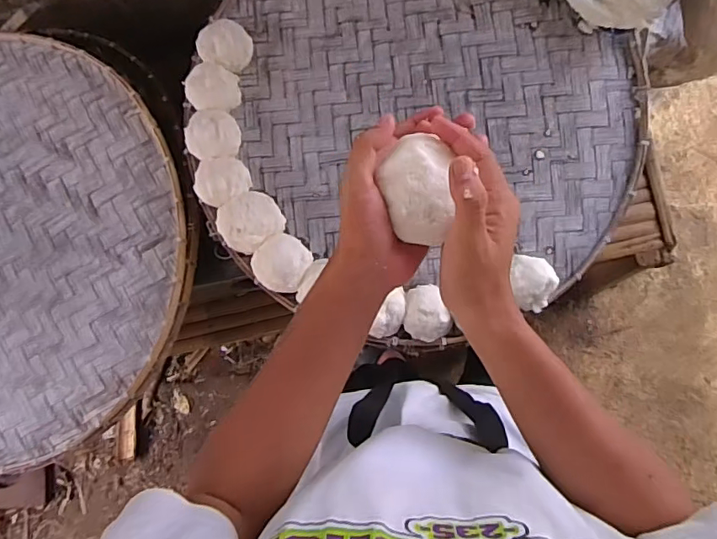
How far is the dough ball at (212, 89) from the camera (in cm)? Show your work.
Opposite edges: (184, 92), (241, 92)
True size ≈ 9.1 cm
Apparent size = 241 - 184 = 57 px
Focal length ≈ 520 px
Depth = focal length * true size / apparent size = 520 * 9.1 / 57 = 83.0 cm
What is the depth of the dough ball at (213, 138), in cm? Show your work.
Opposite edges: (184, 134), (241, 134)
True size ≈ 9.1 cm
Apparent size = 241 - 184 = 57 px
Depth = focal length * true size / apparent size = 520 * 9.1 / 57 = 83.0 cm
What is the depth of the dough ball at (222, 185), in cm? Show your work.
Opposite edges: (193, 183), (252, 183)
True size ≈ 9.1 cm
Apparent size = 252 - 193 = 59 px
Depth = focal length * true size / apparent size = 520 * 9.1 / 59 = 80.2 cm
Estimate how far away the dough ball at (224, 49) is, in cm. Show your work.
Opposite edges: (198, 34), (252, 55)
True size ≈ 9.6 cm
Apparent size = sqrt((252 - 198)^2 + (55 - 34)^2) = 58 px
Depth = focal length * true size / apparent size = 520 * 9.6 / 58 = 86.1 cm
